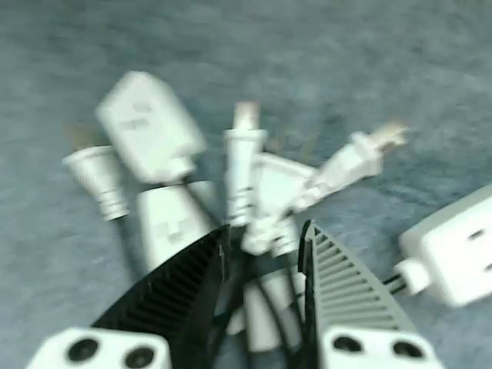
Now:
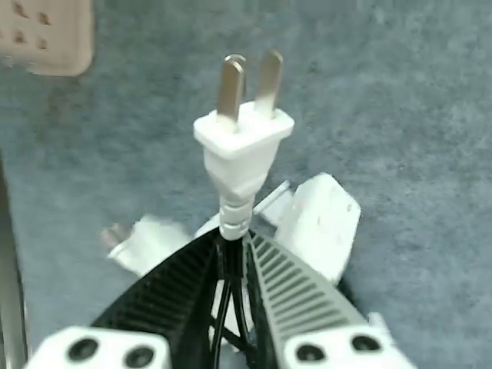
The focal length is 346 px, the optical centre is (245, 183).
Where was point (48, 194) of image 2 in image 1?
out of view
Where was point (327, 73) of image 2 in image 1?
[433, 59]
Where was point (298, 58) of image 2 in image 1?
[404, 25]
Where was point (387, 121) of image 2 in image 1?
[478, 144]
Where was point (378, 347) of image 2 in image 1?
on the gripper
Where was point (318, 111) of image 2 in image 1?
[401, 101]
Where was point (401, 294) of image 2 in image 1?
hidden
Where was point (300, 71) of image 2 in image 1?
[401, 42]
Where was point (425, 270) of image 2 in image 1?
[446, 322]
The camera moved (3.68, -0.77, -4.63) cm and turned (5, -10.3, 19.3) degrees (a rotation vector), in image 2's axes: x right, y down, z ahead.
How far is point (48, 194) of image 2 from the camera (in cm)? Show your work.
Same point in image 1: out of view, so can't triangulate
Estimated depth ≈ 25.8 cm
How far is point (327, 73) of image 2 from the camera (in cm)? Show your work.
Same point in image 1: (433, 59)
Lens distortion: small
With the camera's turn undone = (433, 59) rotated by (-5, 10.3, -19.3) degrees = (459, 11)
Shift in x = 459 − 327 = 132 px
Pixels from centre = 459 − 245 = 214 px
Depth = (focal length × move right − pixels from centre × move ahead) ÷ shift = (346 × 3.68 − 214 × (-4.63)) ÷ 132 = (1273.28 − (-990.82)) ÷ 132 = 2264.1 ÷ 132 = 17.2 cm
